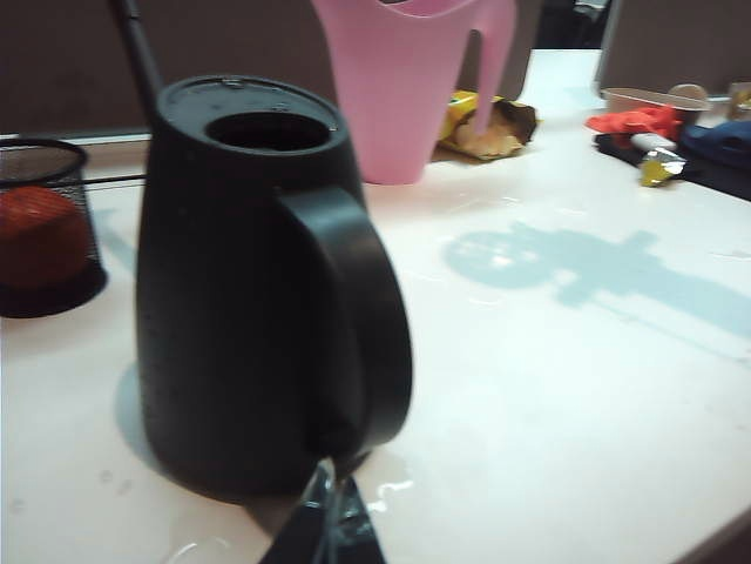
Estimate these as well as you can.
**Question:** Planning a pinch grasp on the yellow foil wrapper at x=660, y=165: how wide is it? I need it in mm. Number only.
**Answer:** 43

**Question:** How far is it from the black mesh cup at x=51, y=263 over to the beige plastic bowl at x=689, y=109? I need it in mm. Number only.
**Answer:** 960

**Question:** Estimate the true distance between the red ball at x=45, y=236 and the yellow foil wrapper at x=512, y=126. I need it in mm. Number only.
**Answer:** 646

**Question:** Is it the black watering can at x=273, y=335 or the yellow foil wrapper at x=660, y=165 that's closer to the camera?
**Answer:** black watering can

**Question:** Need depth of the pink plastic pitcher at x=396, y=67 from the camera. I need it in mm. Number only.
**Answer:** 555

